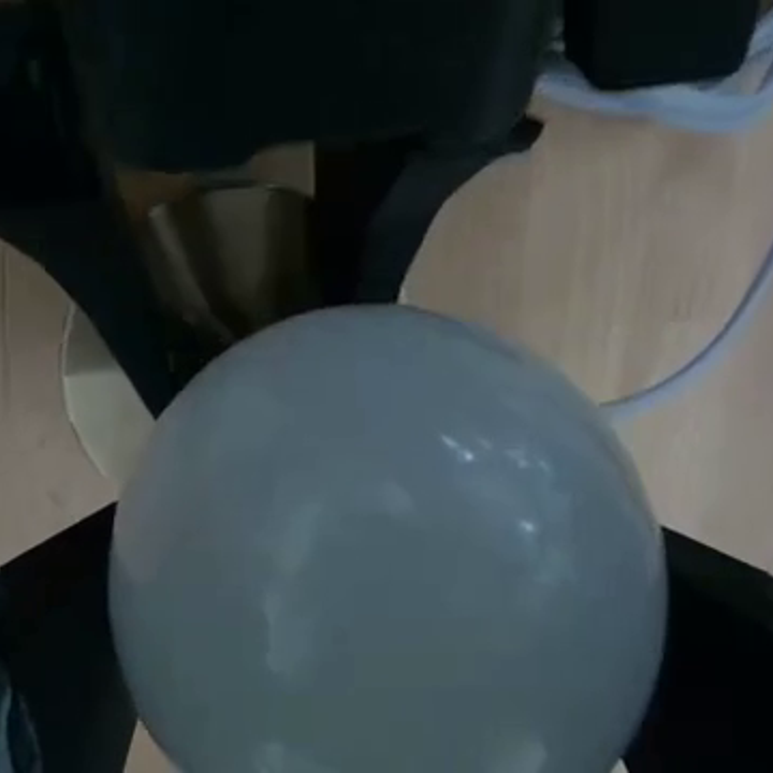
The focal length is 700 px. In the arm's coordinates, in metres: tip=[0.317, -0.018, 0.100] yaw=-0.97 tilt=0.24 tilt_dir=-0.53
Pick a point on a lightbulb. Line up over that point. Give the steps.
Lightbulb: pixel (391, 535)
Spot straight below the gripper: (358, 509)
Error right in the picture ≈ -0.010 m (as if seen from straight overhead; perspective puts the point's pixel right of the landing spot)
Error up in the picture ≈ 0.017 m (as if seen from straight overhead; perspective puts the point's pixel below the landing spot)
Picture right, in the arm's axes = (cos(yaw), sin(yaw)) = (cos(-0.97), sin(-0.97)) = (0.565, -0.825)
Picture up, in the arm's axes = (-sin(yaw), cos(yaw)) = (0.825, 0.565)
Move = error right × picture right + error up × picture up = -0.010 × (0.565, -0.825) + 0.017 × (0.825, 0.565) = (0.008, 0.018) m
Goal = tip + move = (0.317, -0.018) + (0.008, 0.018) = (0.325, 0.000) m
Distance to move = √(0.008² + 0.018²) = 0.01970 m
Lined up already (within 0.02 m)? 0.01970 < 0.02, so yes
